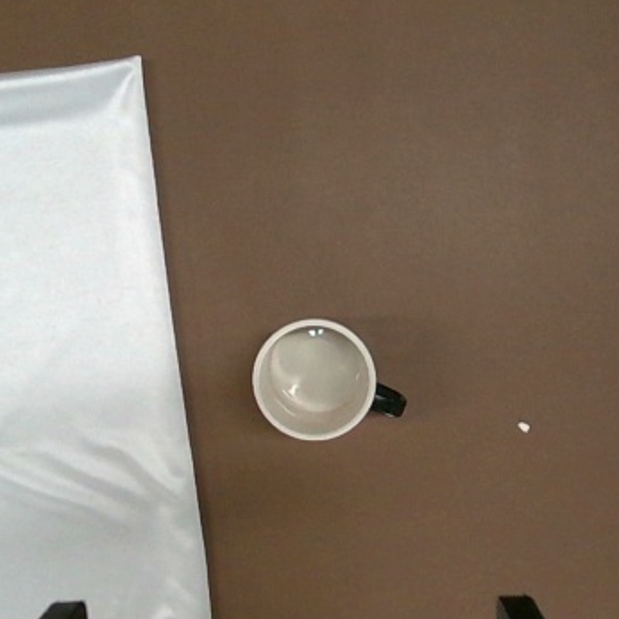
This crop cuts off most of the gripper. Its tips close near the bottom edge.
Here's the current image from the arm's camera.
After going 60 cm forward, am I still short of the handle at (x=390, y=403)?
No
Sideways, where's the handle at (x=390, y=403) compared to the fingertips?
Right: 5.9 cm
